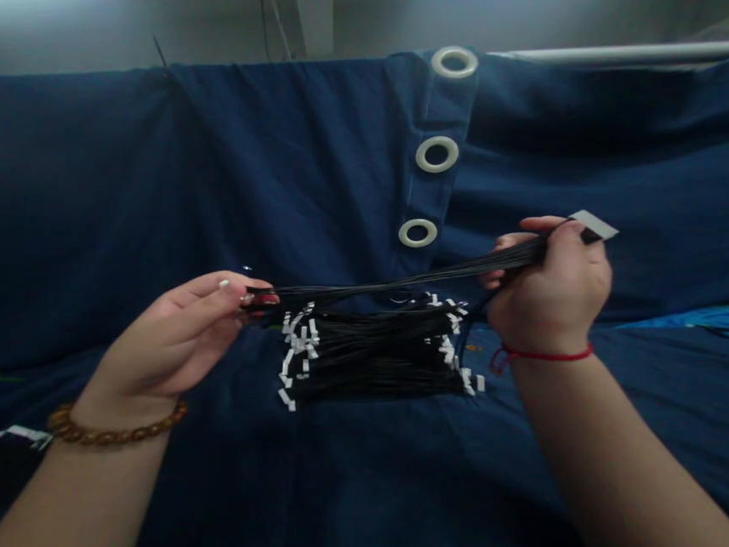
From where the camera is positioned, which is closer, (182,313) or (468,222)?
(182,313)

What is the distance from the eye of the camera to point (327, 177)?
1.556ft

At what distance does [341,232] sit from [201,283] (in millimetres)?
367

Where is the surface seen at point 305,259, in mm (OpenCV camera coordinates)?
(-119, -38, 533)

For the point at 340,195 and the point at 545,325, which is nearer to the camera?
the point at 545,325

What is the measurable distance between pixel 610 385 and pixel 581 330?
53 mm

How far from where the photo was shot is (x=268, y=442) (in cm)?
32.3

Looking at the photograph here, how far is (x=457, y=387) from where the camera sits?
1.342ft

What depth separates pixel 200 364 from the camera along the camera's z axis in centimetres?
17.9

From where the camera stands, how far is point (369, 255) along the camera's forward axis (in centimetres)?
54.4

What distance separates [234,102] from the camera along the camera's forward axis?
411 mm

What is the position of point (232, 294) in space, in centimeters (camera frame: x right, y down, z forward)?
(-7.9, 1.7, 15.4)

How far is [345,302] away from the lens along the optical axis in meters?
0.60

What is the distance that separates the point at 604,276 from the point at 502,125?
450 millimetres

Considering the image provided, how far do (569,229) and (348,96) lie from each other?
44.3 cm

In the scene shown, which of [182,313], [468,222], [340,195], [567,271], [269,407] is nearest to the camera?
[182,313]

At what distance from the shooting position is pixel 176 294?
172 mm

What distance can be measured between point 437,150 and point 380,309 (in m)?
0.41

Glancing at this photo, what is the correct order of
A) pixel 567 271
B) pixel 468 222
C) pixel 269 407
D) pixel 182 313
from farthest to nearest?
pixel 468 222
pixel 269 407
pixel 567 271
pixel 182 313

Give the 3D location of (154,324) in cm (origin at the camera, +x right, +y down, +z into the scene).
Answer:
(-12.1, 3.9, 14.4)

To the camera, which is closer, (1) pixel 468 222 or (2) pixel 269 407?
(2) pixel 269 407

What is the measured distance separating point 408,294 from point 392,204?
0.833 ft

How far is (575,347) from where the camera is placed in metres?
0.19
